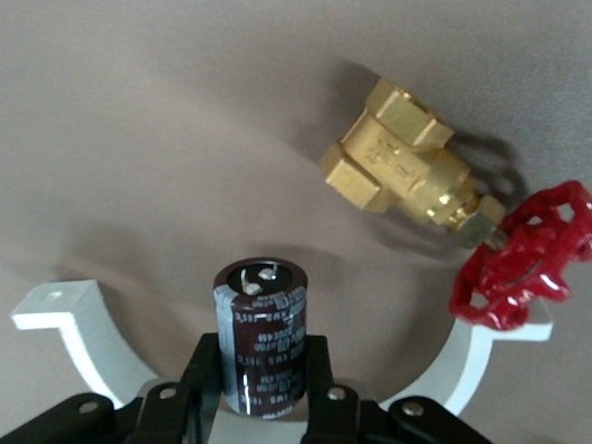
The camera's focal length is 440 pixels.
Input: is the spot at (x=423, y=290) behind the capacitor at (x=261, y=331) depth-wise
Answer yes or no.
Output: Yes.
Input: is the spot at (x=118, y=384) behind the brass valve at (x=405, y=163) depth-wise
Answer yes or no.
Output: Yes.
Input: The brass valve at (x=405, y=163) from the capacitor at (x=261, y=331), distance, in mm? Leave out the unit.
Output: 66
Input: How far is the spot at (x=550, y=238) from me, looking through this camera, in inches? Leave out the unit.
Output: 4.5
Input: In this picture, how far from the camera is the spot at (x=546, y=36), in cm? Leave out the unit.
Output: 12.8
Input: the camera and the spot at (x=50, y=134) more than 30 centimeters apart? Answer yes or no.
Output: No.
